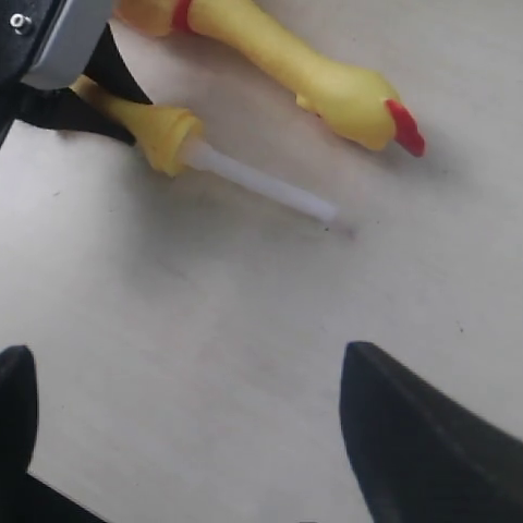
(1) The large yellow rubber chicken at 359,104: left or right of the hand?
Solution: right
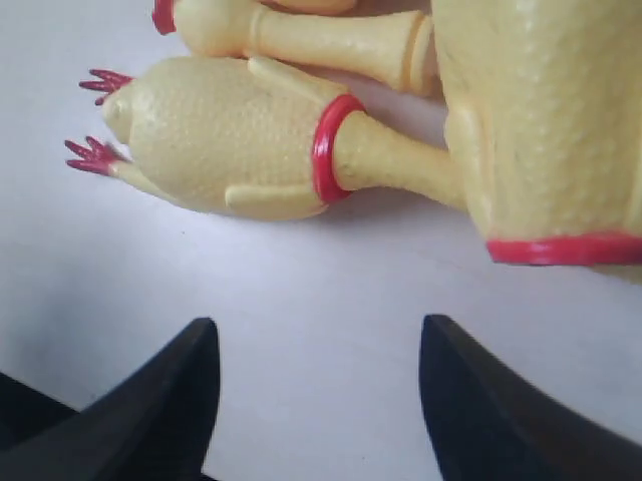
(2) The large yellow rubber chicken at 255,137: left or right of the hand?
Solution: left
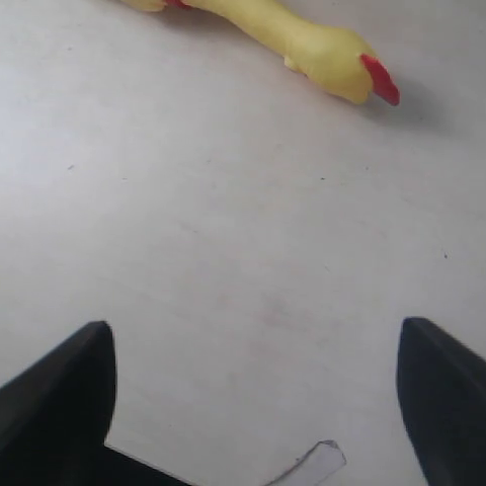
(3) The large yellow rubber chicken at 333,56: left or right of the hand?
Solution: right
